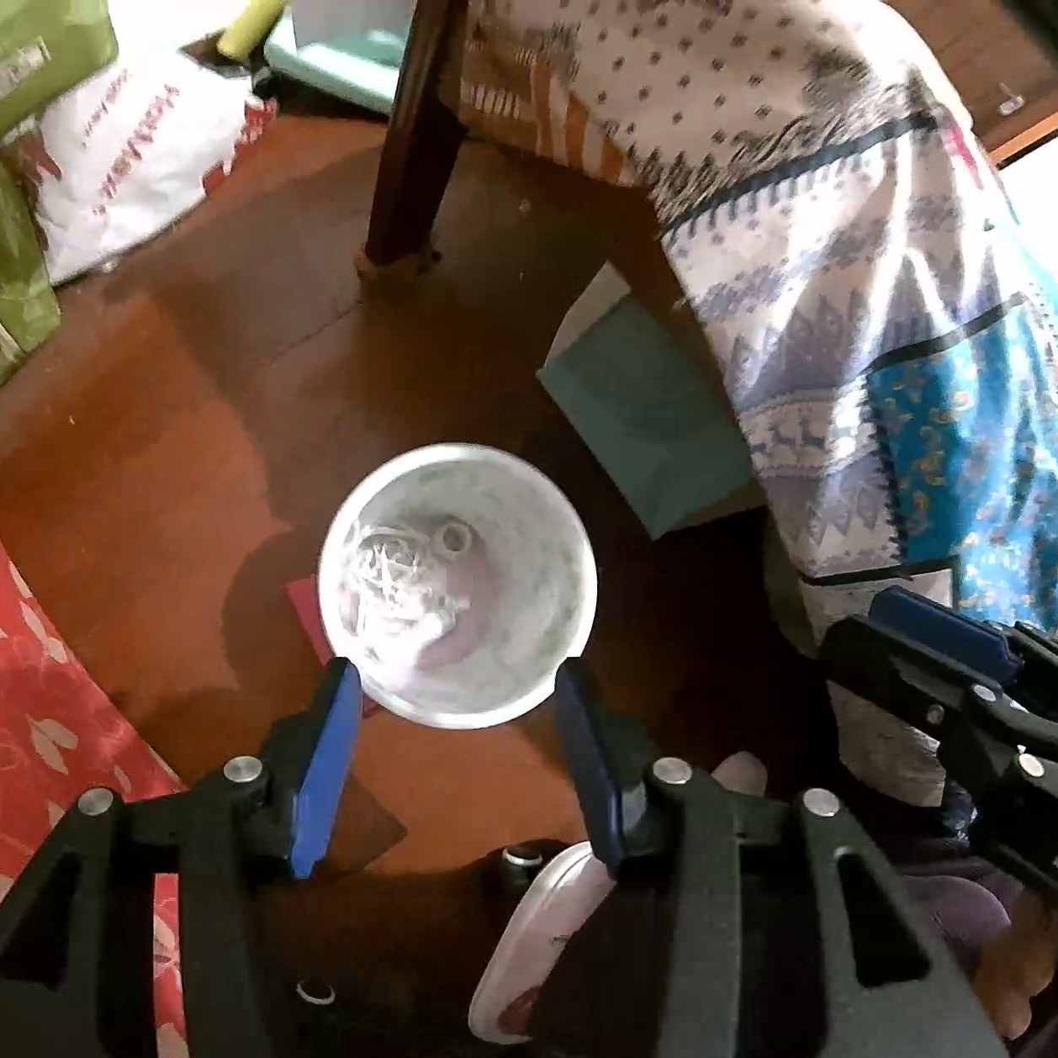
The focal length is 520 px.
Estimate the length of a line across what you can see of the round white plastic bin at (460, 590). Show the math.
Physical span ≈ 18.5 cm
Edges: (374, 701), (538, 470)
Span in pixels = √((538 - 374)² + (701 - 470)²) = 283 px
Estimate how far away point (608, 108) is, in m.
0.183
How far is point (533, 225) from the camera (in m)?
0.607
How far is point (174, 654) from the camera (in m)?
0.447
